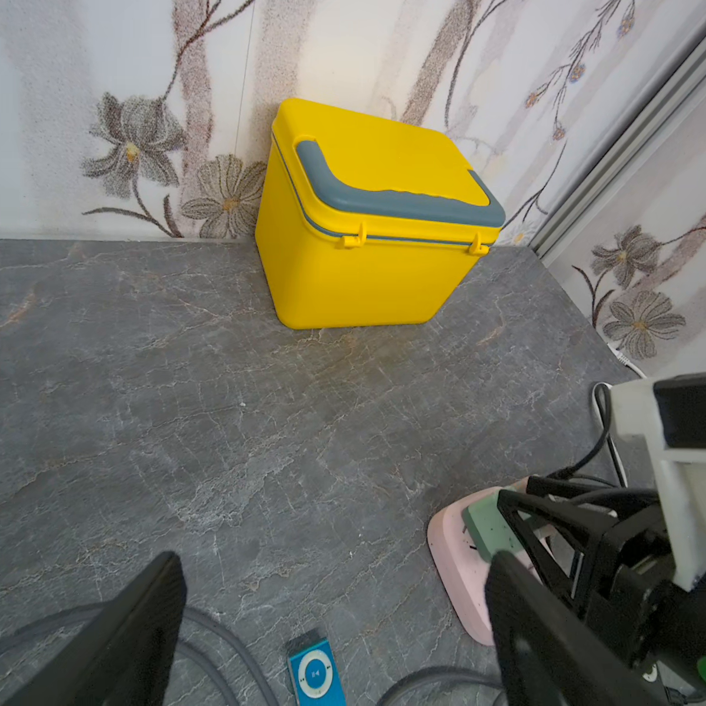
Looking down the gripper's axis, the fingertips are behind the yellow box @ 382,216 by 27.5 cm.
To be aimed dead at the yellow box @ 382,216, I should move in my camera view up.
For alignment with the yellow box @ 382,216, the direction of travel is right.
